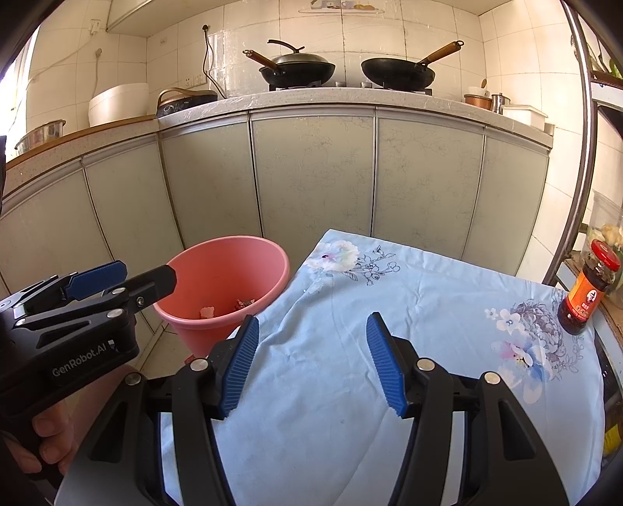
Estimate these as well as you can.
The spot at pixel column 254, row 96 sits 60.8 cm from the camera.
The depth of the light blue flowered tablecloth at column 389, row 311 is 27.9 cm.
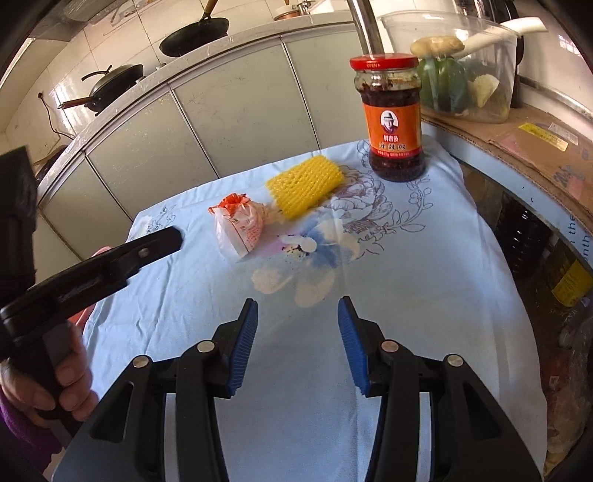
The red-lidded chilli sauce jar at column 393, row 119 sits 17.4 cm from the camera.
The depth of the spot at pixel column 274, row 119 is 71.5 cm.
